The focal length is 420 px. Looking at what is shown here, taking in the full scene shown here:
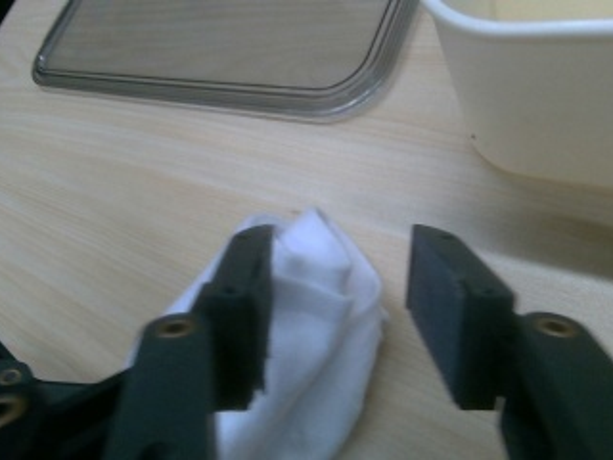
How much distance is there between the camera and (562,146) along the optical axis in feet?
0.40

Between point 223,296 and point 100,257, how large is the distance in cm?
17.2

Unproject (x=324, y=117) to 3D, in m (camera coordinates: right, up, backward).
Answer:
(0.008, 0.049, -0.182)

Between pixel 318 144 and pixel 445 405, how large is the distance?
111mm

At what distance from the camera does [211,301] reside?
0.231 feet

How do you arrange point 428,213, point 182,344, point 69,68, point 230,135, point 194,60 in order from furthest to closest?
point 69,68
point 194,60
point 230,135
point 428,213
point 182,344

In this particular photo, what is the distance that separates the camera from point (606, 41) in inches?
3.10

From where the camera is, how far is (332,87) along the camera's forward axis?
0.18 m

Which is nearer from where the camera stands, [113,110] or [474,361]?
[474,361]

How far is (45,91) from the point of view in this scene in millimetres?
281

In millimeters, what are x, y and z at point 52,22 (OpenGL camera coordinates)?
(-187, 153, -303)

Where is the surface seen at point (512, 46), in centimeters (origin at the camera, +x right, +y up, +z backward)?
(4.4, 3.9, -8.9)

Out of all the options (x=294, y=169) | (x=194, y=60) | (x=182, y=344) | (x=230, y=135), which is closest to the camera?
(x=182, y=344)

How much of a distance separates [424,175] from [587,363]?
10.5 centimetres

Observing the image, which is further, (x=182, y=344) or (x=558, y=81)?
(x=558, y=81)

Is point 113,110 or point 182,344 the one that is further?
point 113,110

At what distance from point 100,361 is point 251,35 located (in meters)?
0.18

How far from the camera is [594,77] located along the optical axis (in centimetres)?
9.0

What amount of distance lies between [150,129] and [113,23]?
0.10m

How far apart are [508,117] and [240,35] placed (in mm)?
154

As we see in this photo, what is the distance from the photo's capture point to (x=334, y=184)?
0.17 meters

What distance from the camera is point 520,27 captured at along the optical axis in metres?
0.08

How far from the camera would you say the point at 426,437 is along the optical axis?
0.13 metres
